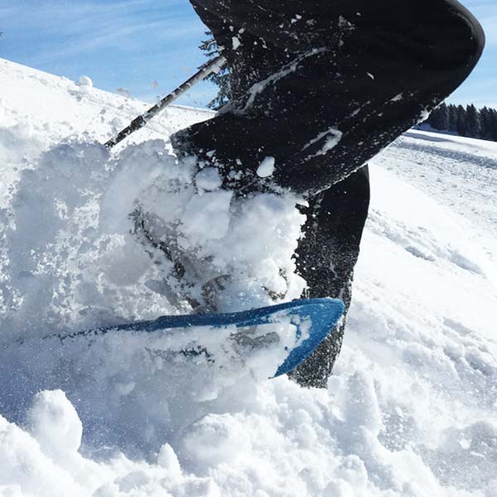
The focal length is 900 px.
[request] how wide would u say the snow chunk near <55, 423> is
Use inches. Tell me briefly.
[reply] Measured across, the snow chunk near <55, 423> comes to 4.0 inches.
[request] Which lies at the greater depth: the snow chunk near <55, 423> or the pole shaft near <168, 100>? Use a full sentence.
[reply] In terms of distance to the camera, between the snow chunk near <55, 423> and the pole shaft near <168, 100> the larger belongs to the pole shaft.
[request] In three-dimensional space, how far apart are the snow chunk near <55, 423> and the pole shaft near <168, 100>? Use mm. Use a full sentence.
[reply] The direct distance between the snow chunk near <55, 423> and the pole shaft near <168, 100> works out to 871 millimetres.
